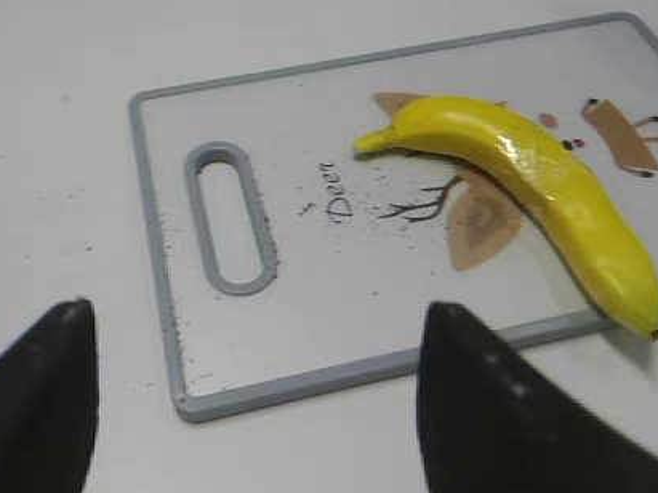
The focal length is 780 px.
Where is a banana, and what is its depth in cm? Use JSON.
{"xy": [485, 135], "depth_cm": 44.5}
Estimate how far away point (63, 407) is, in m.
0.10
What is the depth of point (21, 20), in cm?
57.7
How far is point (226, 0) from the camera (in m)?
0.59
